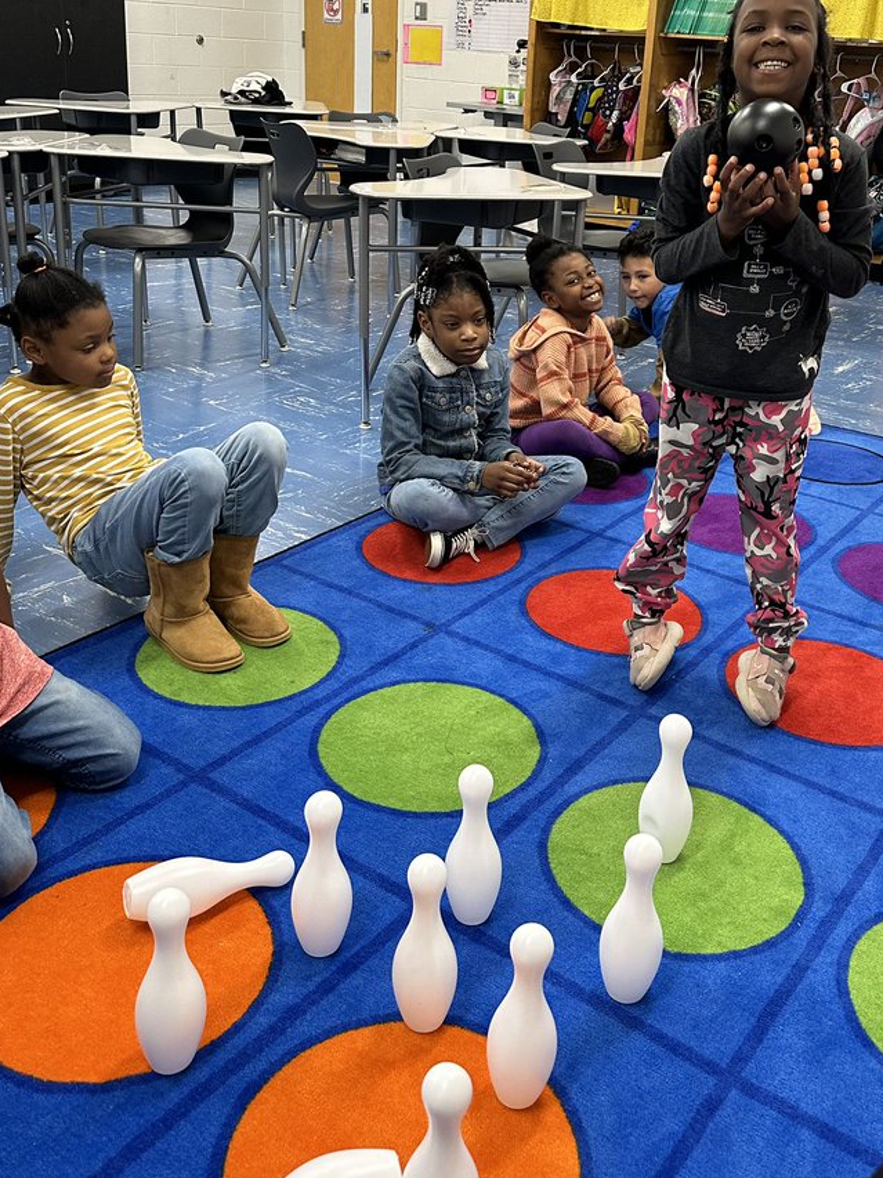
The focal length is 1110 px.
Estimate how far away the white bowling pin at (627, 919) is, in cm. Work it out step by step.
Endpoints: (633, 835), (633, 1004)
Physical size ≈ 18.4 cm
Size in pixels = 1004 - 835 = 169 px
Depth = focal length * physical size / size in pixels = 1110 * 18.4 / 169 = 120.9 cm
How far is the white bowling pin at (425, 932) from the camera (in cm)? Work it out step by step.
Endpoints: (426, 853), (426, 1033)
Physical size ≈ 18.8 cm
Size in pixels = 1033 - 853 = 180 px
Depth = focal length * physical size / size in pixels = 1110 * 18.8 / 180 = 115.9 cm
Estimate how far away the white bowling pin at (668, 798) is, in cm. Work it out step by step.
Endpoints: (675, 714), (665, 862)
Physical size ≈ 19.2 cm
Size in pixels = sqrt((675 - 665)^2 + (862 - 714)^2) = 148 px
Depth = focal length * physical size / size in pixels = 1110 * 19.2 / 148 = 144.0 cm
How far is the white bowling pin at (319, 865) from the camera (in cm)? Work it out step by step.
Endpoints: (321, 790), (320, 958)
Physical size ≈ 19.2 cm
Size in pixels = sqrt((321 - 320)^2 + (958 - 790)^2) = 168 px
Depth = focal length * physical size / size in pixels = 1110 * 19.2 / 168 = 126.9 cm
